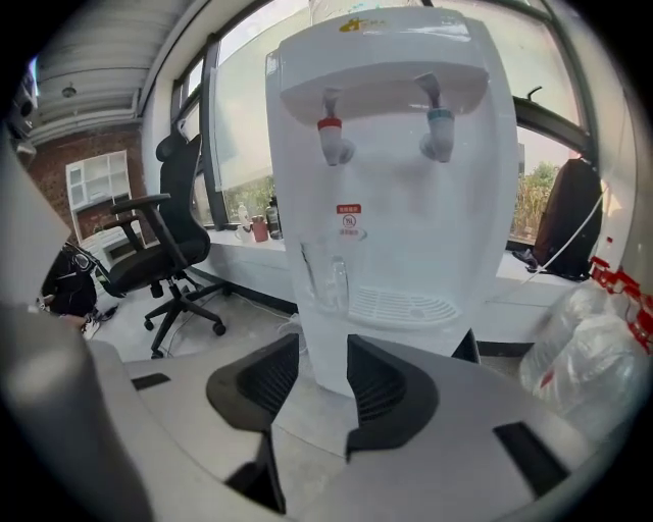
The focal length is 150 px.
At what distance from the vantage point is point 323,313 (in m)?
0.28

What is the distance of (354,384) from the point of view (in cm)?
9.0

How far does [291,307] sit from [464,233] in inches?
31.12

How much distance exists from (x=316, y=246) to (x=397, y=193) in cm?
13.8

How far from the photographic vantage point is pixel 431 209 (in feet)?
0.53

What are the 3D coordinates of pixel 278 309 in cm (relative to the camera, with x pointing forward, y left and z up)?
(85.1, 28.7, -28.7)

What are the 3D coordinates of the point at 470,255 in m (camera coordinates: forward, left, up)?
(0.149, -0.176, 0.006)

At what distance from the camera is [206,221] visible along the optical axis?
146.3 centimetres

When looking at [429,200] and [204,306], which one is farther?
[204,306]

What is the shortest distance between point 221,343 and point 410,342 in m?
0.86

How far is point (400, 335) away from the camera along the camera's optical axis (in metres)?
0.21

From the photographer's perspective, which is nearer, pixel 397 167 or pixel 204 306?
pixel 397 167

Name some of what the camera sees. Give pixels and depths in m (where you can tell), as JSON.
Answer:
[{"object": "water dispenser", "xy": [398, 203]}, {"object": "drip tray", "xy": [404, 303], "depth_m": 0.212}, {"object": "clear cup", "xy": [332, 282]}]

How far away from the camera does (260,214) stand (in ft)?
3.63

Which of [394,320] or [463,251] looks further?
[394,320]

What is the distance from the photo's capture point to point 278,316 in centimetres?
80.6

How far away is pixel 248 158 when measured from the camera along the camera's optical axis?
930 mm

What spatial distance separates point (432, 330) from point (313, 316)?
0.21 meters
